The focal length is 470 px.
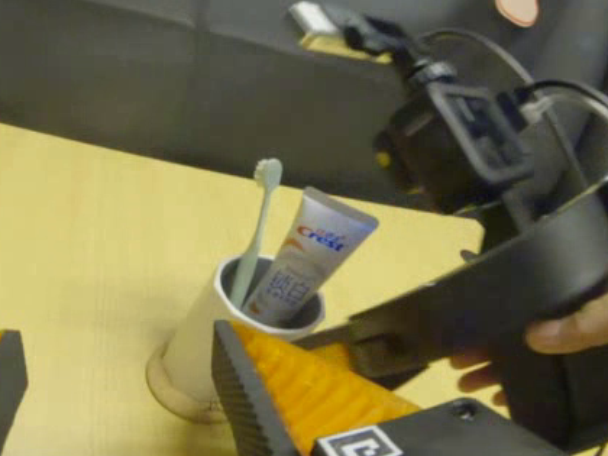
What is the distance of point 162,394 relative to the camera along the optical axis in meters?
0.347

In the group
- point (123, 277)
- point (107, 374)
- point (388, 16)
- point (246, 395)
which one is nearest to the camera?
point (246, 395)

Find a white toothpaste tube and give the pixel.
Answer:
(317, 251)

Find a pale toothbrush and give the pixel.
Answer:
[259,214]

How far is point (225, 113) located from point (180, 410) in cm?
57.2

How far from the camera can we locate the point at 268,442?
0.099 m

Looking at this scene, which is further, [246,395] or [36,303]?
[36,303]

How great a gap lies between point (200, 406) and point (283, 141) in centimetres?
59.3

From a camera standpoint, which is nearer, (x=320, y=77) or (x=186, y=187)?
(x=186, y=187)

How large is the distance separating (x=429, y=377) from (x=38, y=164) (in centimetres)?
57.0

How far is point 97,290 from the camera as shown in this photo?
41.0cm

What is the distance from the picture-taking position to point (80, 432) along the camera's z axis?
287 mm

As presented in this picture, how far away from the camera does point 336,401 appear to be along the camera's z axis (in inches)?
4.73

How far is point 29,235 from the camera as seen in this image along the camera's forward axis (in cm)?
41.8

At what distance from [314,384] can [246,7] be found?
696mm

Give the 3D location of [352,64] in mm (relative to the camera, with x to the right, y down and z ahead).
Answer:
(101, -315, 780)

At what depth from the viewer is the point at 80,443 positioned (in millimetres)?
280

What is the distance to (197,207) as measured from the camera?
609mm

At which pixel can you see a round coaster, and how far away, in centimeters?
(162, 388), 34.9 centimeters

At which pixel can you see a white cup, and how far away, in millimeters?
(200,338), 314 millimeters

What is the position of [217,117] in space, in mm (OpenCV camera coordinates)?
(-144, -212, 758)
